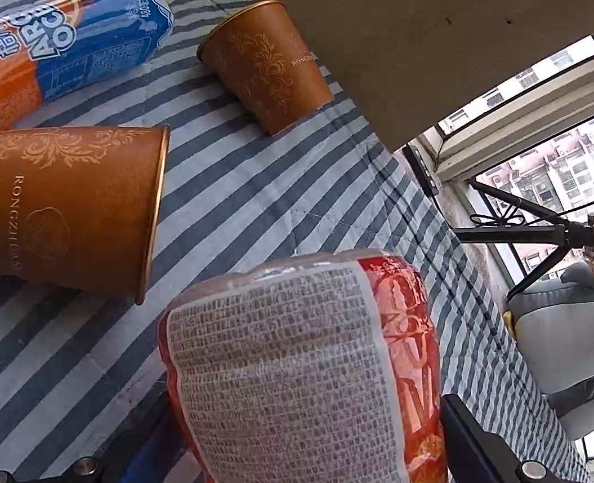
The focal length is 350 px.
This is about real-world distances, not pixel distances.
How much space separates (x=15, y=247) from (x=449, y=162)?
0.470 metres

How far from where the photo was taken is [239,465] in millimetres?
67

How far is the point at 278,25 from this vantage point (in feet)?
0.643

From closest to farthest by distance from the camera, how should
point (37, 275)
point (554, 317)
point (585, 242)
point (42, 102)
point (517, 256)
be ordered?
point (37, 275), point (42, 102), point (585, 242), point (554, 317), point (517, 256)

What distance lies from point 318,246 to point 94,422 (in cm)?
17.1

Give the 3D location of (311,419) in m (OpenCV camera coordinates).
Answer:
(0.003, 0.036, 0.064)

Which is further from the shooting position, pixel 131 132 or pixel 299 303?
pixel 131 132

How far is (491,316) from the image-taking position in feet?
1.134

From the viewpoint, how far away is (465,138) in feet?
1.360

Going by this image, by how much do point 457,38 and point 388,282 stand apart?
0.338 metres

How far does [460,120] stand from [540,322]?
30.5cm

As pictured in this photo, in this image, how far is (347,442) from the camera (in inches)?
2.49

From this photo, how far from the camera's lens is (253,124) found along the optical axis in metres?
0.243

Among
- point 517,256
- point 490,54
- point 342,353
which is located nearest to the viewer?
point 342,353

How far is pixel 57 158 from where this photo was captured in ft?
0.303

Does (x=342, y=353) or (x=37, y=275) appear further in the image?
(x=37, y=275)

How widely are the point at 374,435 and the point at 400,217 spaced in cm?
26.6

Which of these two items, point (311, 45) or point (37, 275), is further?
point (311, 45)

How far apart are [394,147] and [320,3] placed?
0.632 ft

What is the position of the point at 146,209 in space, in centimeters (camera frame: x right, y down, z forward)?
(-4.7, -1.1, 10.1)

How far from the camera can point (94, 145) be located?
0.330 ft

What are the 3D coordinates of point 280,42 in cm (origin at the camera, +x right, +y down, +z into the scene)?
(-1.2, -13.0, 19.9)

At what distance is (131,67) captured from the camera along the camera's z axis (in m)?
0.182
